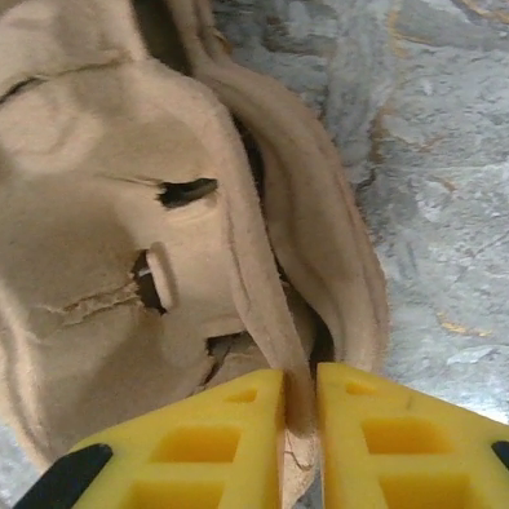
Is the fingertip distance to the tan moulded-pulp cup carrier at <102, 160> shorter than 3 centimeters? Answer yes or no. no
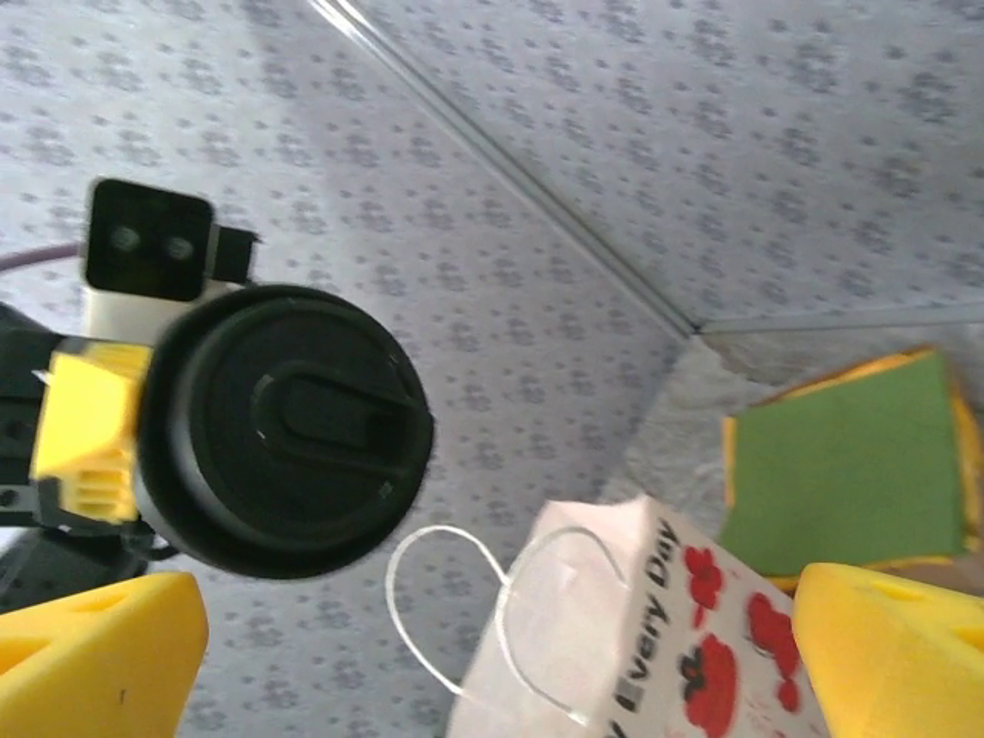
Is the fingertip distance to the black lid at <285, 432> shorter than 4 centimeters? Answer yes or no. no
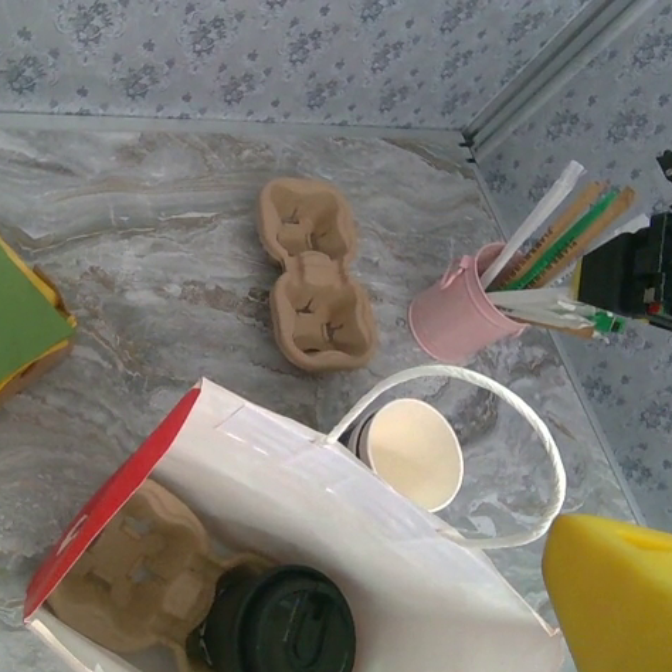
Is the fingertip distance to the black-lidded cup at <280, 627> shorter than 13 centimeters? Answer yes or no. no
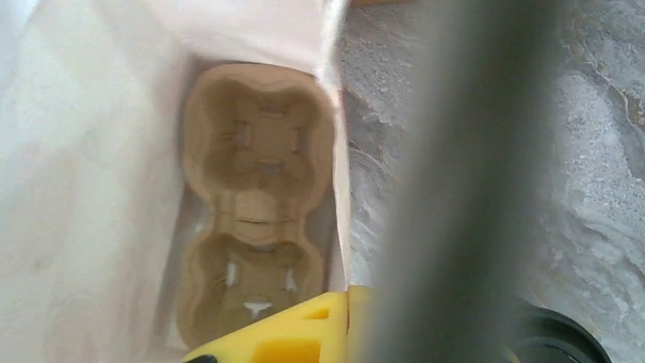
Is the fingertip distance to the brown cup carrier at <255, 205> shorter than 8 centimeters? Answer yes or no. no
